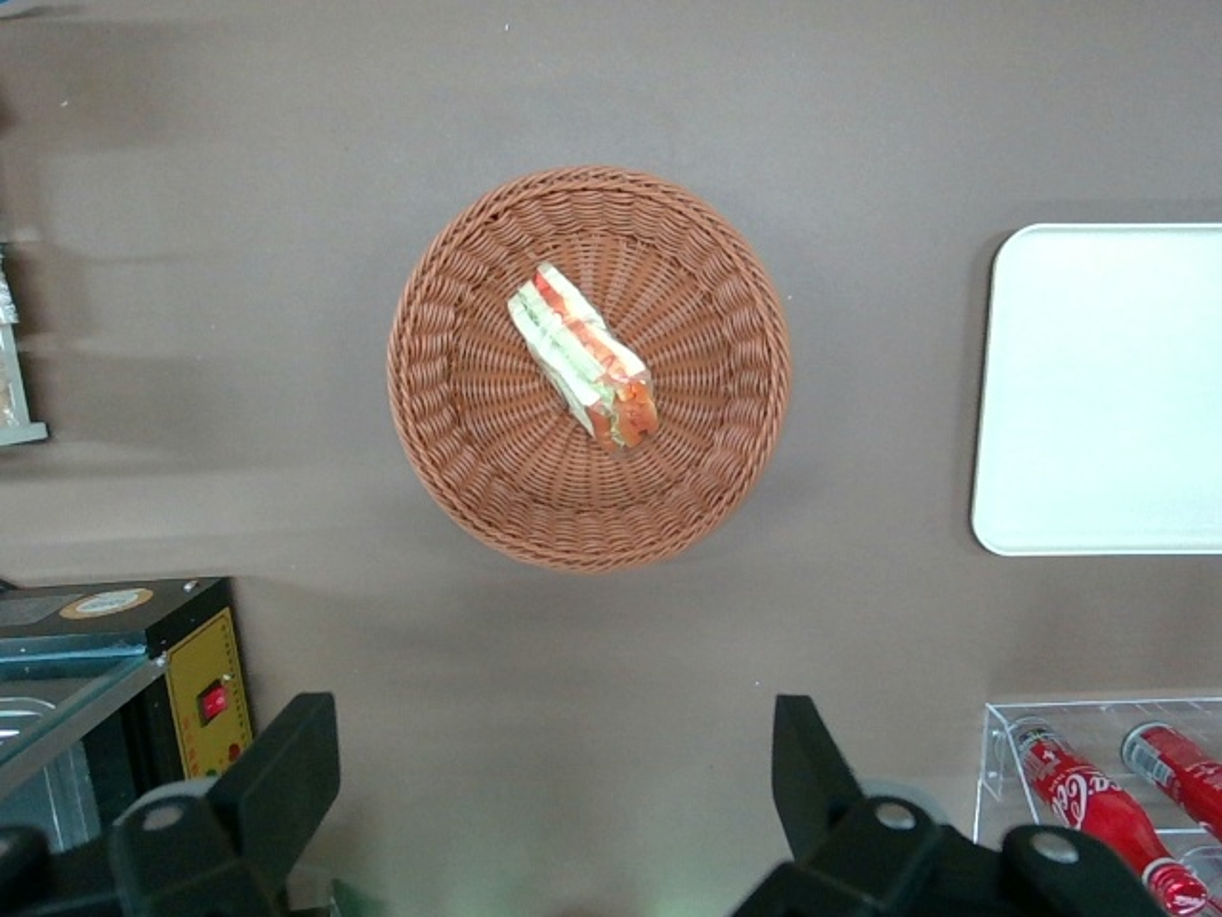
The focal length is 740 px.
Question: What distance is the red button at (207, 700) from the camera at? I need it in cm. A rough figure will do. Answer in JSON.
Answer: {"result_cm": 57}

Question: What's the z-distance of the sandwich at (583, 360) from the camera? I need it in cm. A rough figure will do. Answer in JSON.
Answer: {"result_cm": 48}

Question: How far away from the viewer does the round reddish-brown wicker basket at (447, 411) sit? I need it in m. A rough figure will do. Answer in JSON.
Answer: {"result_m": 0.58}

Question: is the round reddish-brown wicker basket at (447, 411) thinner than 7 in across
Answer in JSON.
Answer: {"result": false}

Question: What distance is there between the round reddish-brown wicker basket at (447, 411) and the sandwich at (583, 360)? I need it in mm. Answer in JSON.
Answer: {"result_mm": 149}

